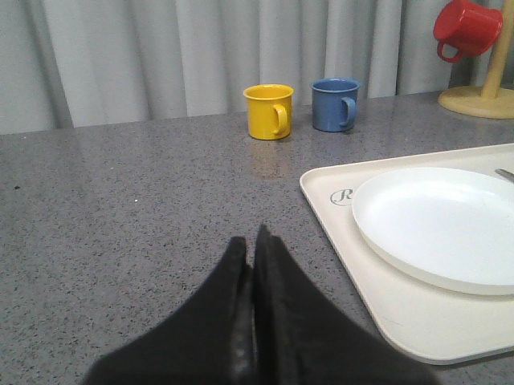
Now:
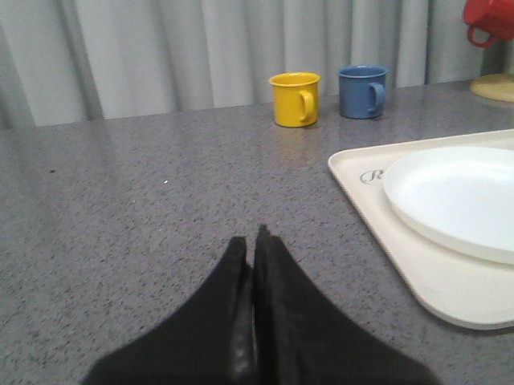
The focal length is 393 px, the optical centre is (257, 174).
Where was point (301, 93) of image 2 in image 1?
[275, 107]
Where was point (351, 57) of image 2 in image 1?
[325, 66]
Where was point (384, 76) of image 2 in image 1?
[356, 90]
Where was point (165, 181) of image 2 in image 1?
[136, 200]
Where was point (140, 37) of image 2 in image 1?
[110, 44]
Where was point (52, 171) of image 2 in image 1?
[17, 187]
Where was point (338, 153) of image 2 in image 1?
[310, 171]
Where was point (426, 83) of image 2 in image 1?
[397, 94]
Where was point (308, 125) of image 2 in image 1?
[281, 138]
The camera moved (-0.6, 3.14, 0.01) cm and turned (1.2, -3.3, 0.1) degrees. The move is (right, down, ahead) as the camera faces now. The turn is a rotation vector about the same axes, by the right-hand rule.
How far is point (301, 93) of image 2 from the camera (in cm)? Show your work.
Match in image 1: (275, 107)
Lens distortion: small
With the camera's turn undone = (275, 107) rotated by (-1.2, 3.3, -0.1) degrees = (298, 115)
Disparity in y = 115 - 93 = 22 px
Pixels from centre = 115 - 174 = -59 px
Depth = (focal length * move down - pixels from centre * move ahead) / disparity = (393 * 3.14 - (-59) * 0.01) / 22 = (1234.02 - (-0.59)) / 22 = 1234.61 / 22 = 56.1 cm
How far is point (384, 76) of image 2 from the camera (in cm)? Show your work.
Match in image 1: (356, 90)
Lens distortion: small
With the camera's turn undone = (356, 90) rotated by (-1.2, 3.3, -0.1) degrees = (380, 97)
Disparity in y = 97 - 76 = 21 px
Pixels from centre = 97 - 174 = -77 px
Depth = (focal length * move down - pixels from centre * move ahead) / disparity = (393 * 3.14 - (-77) * 0.01) / 21 = (1234.02 - (-0.77)) / 21 = 1234.79 / 21 = 58.8 cm
